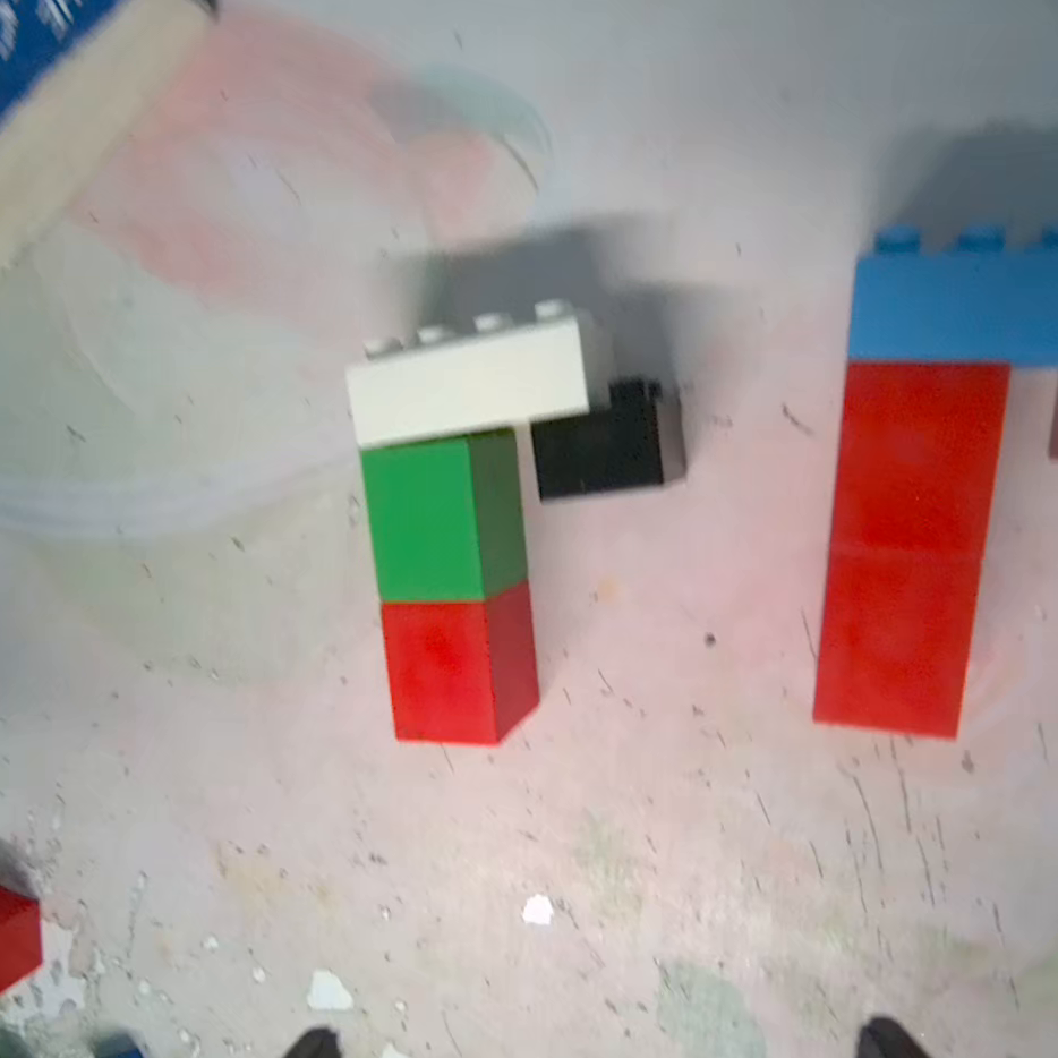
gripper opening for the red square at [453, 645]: 0.043 m
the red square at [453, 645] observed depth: 0.211 m
